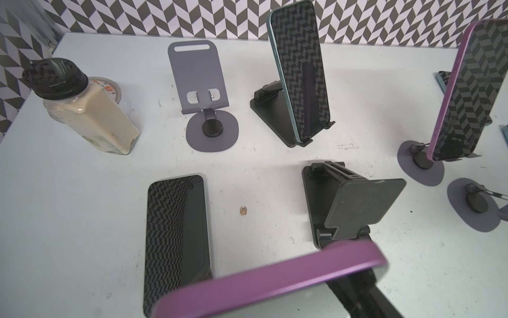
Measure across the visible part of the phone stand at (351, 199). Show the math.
Real span ≈ 11.3 cm
Endpoints: (308, 207), (401, 191)
Span in pixels = √((401 − 308)² + (207 − 191)²) = 94 px
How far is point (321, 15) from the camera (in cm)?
42.2
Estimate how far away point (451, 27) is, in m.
0.474
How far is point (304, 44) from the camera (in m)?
0.221
